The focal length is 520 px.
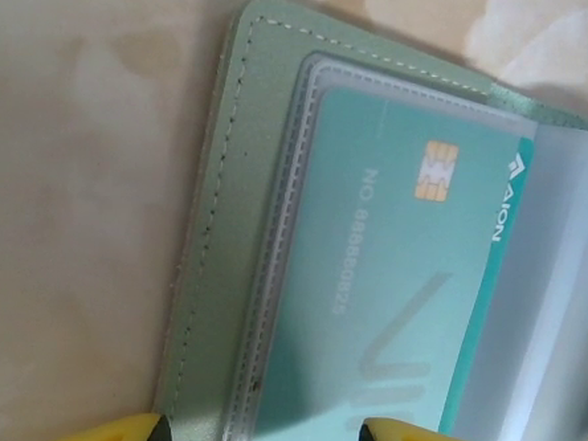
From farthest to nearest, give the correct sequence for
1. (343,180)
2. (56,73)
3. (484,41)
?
(484,41)
(343,180)
(56,73)

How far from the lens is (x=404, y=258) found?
0.10 m

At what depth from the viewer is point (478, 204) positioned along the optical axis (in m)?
0.11

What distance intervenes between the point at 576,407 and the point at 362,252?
9.5cm

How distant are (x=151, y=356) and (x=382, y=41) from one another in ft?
0.23

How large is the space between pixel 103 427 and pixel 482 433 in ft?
0.31

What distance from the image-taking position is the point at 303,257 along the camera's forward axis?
92 mm

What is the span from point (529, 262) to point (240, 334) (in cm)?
7.2

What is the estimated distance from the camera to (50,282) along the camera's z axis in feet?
0.25

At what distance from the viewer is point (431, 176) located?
0.10 m

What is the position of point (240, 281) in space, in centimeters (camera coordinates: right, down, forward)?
(-0.9, 1.1, 9.0)

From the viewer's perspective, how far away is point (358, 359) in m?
0.10

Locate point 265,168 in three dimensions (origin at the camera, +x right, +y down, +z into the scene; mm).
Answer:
(-5, -9, 88)

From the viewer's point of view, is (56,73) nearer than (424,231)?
Yes

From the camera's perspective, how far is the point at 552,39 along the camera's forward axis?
12.4 cm

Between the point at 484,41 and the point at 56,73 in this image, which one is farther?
the point at 484,41

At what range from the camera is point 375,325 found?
10.3cm

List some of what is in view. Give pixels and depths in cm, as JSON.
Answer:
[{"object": "teal card", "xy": [388, 299], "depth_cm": 10.3}]
